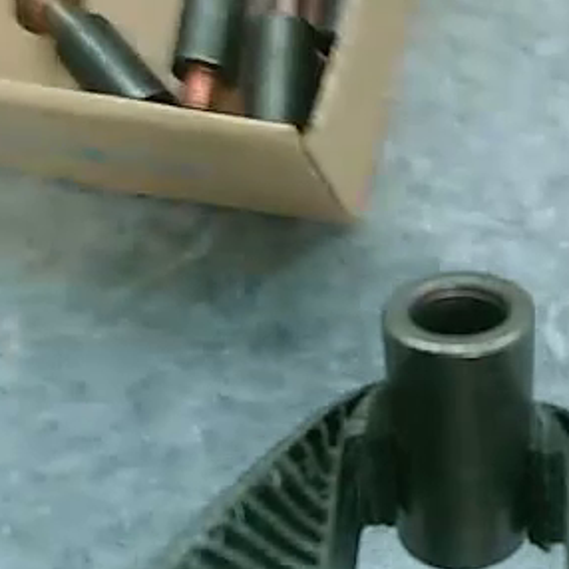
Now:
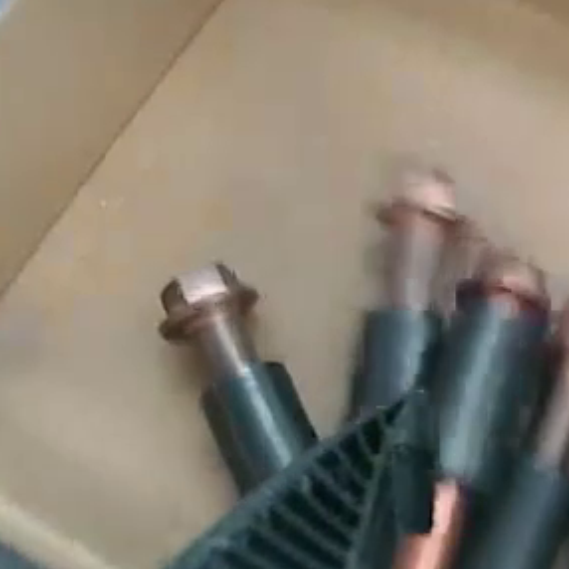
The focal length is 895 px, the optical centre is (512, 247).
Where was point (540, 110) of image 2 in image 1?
out of view
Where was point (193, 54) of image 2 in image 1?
out of view
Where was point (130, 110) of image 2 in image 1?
out of view
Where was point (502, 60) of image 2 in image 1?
out of view
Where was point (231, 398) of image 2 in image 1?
[62, 39]
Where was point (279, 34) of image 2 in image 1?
out of view
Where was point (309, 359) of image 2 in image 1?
[122, 28]
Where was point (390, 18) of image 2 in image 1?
out of view
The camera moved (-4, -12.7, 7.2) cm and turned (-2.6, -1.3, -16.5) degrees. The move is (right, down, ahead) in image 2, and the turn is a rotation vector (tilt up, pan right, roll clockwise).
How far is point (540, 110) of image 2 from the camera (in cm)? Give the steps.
Same point in image 1: out of view, so can't triangulate
Depth by eye ≈ 20.5 cm
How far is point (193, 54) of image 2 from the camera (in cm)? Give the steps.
Same point in image 1: out of view, so can't triangulate
Depth by eye ≈ 21.0 cm
